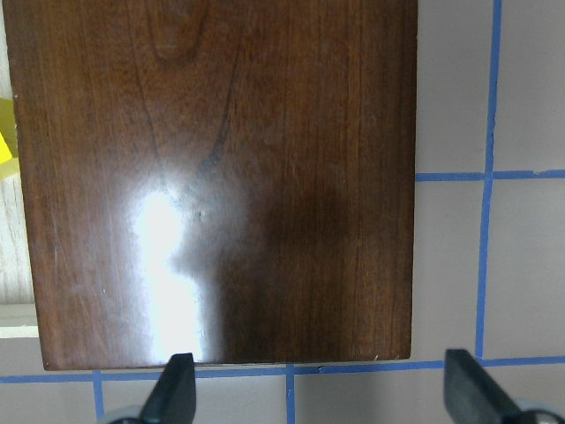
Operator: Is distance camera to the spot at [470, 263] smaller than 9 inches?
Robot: no
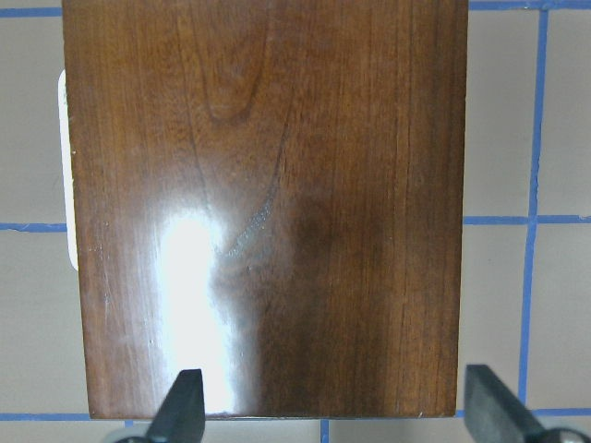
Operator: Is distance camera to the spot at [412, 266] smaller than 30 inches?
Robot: yes
